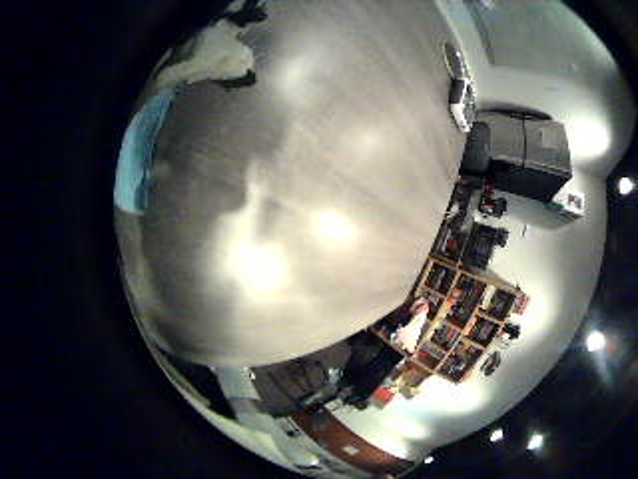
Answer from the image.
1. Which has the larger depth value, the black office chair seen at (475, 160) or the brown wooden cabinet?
The brown wooden cabinet
